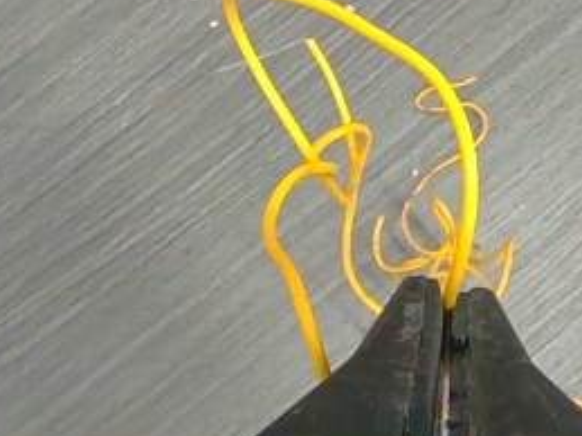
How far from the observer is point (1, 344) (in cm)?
40.4

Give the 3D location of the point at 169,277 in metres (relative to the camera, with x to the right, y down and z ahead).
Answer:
(-0.046, 0.023, 0.399)

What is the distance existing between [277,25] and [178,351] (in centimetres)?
13.7

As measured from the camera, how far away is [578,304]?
38.1 centimetres

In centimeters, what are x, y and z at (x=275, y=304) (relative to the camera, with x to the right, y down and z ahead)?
(-0.5, 3.4, 39.4)

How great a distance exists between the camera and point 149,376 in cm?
39.7

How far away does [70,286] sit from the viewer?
0.403m

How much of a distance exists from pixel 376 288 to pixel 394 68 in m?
0.090

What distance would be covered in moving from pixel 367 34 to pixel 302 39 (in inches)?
1.05

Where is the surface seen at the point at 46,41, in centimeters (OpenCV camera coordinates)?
(-9.7, -7.2, 41.2)

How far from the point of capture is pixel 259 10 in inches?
15.92

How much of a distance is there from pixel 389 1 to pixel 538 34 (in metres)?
0.063

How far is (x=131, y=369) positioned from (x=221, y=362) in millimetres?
35

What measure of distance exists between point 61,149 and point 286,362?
0.407ft

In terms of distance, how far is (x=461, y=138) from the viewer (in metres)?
0.378

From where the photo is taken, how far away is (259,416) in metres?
0.391

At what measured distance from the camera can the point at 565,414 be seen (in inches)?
3.58

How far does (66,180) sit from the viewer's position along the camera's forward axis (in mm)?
407
